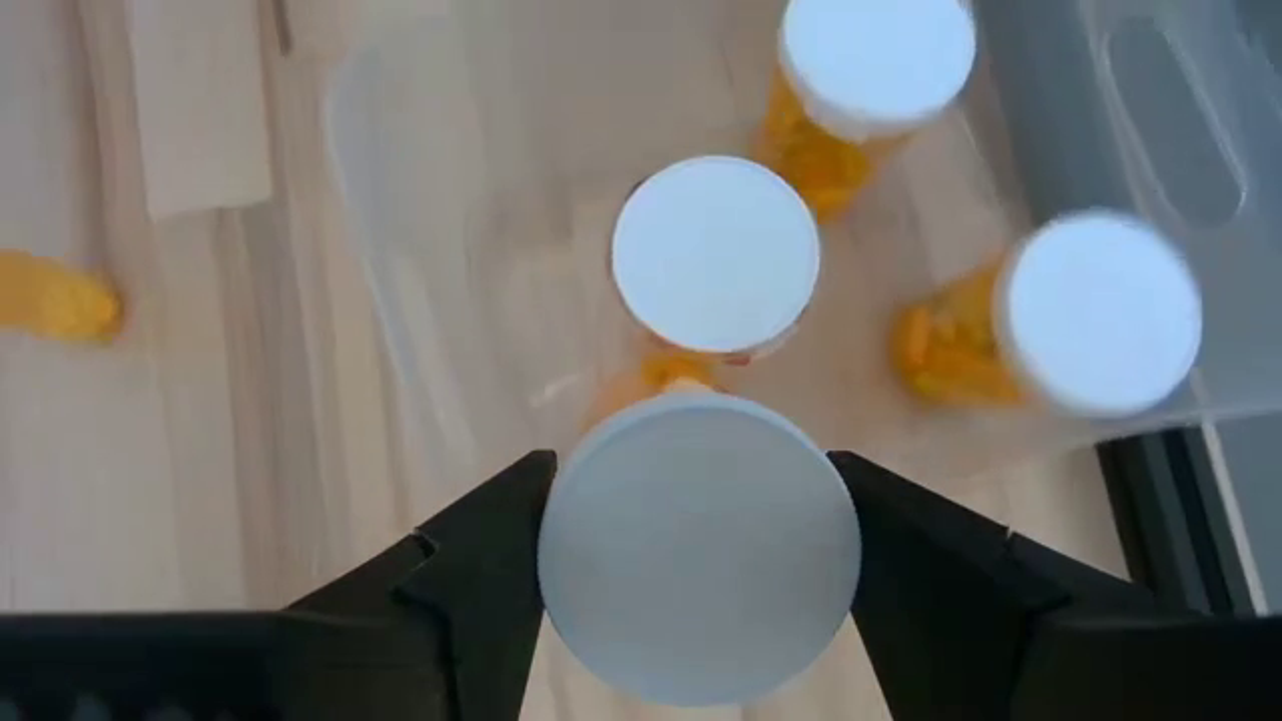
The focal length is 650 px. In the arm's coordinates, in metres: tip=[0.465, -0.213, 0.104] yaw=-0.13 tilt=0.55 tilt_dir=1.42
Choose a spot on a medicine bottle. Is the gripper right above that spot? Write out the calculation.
Medicine bottle: pixel (698, 549)
Where the gripper would land: (704, 474)
Offset right in the image ≈ -0.004 m
Offset up in the image ≈ -0.011 m
Image right, in the arm's axes = (cos(yaw), sin(yaw)) = (cos(-0.13), sin(-0.13)) = (0.992, -0.130)
Image up, in the arm's axes = (-sin(yaw), cos(yaw)) = (0.130, 0.992)
Move = offset right · image right + offset up · image up = -0.004 · (0.992, -0.130) + (-0.011) · (0.130, 0.992) = (-0.005, -0.010) m
Target = tip + move = (0.465, -0.213) + (-0.005, -0.010) = (0.460, -0.223) m
Length of the move = √((-0.005)² + (-0.010)²) = 0.011 m
Lined up (within 0.02 m)? 0.011 < 0.02, so yes
